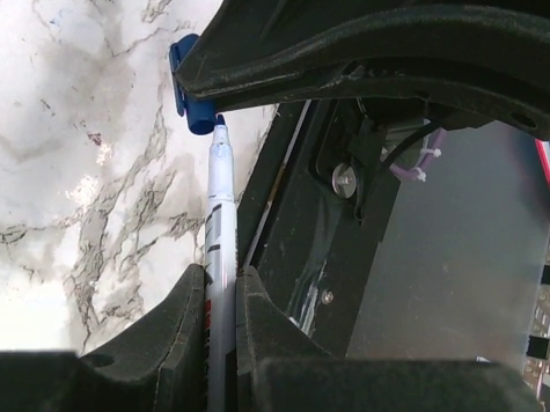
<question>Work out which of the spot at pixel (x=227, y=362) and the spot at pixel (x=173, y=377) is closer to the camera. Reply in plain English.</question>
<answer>The spot at pixel (x=173, y=377) is nearer.</answer>
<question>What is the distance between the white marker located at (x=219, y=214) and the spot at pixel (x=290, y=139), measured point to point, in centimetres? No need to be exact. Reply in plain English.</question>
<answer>It's about 23 cm.</answer>
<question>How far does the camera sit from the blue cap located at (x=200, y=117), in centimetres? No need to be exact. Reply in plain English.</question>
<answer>16 cm, roughly.</answer>
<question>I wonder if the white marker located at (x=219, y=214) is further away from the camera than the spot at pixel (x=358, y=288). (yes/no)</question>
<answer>No.</answer>
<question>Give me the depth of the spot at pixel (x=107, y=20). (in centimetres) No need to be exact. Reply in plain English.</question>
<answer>I'd say 26 cm.</answer>
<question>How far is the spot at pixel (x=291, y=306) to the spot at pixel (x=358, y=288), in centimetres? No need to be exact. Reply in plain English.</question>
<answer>It comes to 8 cm.</answer>
